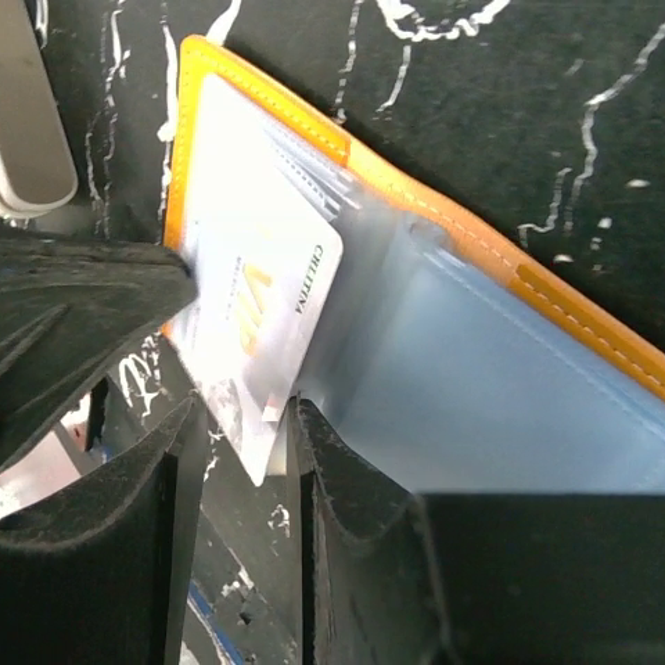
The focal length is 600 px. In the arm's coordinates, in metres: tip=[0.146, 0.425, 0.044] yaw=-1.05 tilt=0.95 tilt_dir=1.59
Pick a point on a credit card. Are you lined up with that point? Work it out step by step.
Credit card: pixel (262, 326)
Spot straight below the gripper: (265, 399)
Error right in the picture ≈ -0.002 m
Error up in the picture ≈ 0.020 m
Picture right, in the arm's axes = (cos(yaw), sin(yaw)) = (cos(-1.05), sin(-1.05)) = (0.498, -0.867)
Picture up, in the arm's axes = (-sin(yaw), cos(yaw)) = (0.867, 0.498)
Move = error right · picture right + error up · picture up = -0.002 · (0.498, -0.867) + 0.020 · (0.867, 0.498) = (0.016, 0.012) m
New position = tip + move = (0.146, 0.425) + (0.016, 0.012) = (0.162, 0.437) m
Length of the move = √(0.016² + 0.012²) = 0.02000 m
Lined up (within 0.02 m)? 0.02000 ≥ 0.02, so no
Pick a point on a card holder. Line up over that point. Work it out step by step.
Card holder: pixel (545, 376)
Spot straight below the gripper: (265, 399)
Error right in the picture ≈ 0.064 m
Error up in the picture ≈ 0.033 m
Picture right, in the arm's axes = (cos(yaw), sin(yaw)) = (cos(-1.05), sin(-1.05)) = (0.498, -0.867)
Picture up, in the arm's axes = (-sin(yaw), cos(yaw)) = (0.867, 0.498)
Move = error right · picture right + error up · picture up = 0.064 · (0.498, -0.867) + 0.033 · (0.867, 0.498) = (0.060, -0.039) m
New position = tip + move = (0.146, 0.425) + (0.060, -0.039) = (0.206, 0.386) m
Length of the move = √(0.060² + (-0.039)²) = 0.072 m
Lined up to begin with (within 0.02 m)? 0.072 ≥ 0.02, so no
